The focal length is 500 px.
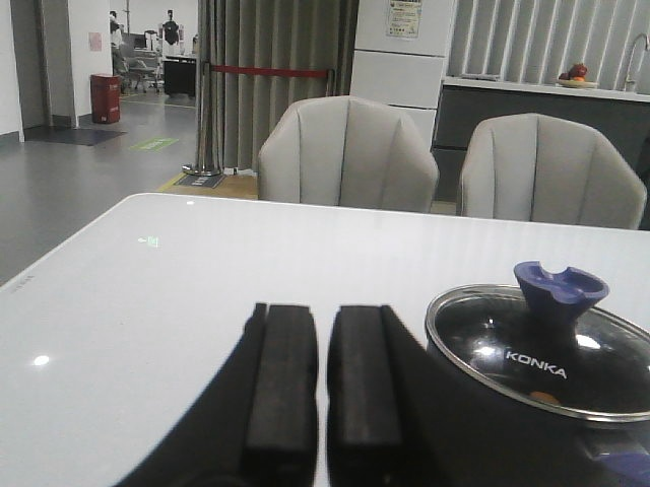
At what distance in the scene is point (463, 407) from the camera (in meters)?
0.08

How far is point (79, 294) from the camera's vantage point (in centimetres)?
54.5

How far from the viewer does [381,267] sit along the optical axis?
26.88 inches

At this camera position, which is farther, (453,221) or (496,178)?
(496,178)

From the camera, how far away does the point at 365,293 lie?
23.73 inches

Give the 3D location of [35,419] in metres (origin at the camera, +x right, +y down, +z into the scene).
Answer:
(-0.213, 0.146, 0.367)

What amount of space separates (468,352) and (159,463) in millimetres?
309

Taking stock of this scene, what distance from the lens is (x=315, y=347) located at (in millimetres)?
100

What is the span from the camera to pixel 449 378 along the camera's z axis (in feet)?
0.27

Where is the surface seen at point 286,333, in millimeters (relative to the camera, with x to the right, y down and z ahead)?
(-8, 23, 100)

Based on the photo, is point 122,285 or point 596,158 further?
point 596,158

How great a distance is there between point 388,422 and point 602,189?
1443mm

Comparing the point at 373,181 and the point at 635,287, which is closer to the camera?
the point at 635,287

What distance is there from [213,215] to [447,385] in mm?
770

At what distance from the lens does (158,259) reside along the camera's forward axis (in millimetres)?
645

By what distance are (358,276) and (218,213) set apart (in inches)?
11.95

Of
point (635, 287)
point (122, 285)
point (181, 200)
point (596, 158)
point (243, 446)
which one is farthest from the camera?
point (596, 158)

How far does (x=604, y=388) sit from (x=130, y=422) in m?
0.33

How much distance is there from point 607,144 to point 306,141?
2.653 ft

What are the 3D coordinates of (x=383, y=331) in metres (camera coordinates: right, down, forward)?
(0.012, 0.023, 0.104)

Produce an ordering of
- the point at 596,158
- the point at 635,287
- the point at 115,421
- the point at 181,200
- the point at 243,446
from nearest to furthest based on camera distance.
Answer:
the point at 243,446 < the point at 115,421 < the point at 635,287 < the point at 181,200 < the point at 596,158

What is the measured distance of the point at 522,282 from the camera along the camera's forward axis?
344 mm

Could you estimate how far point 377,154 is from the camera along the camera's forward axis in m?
1.38
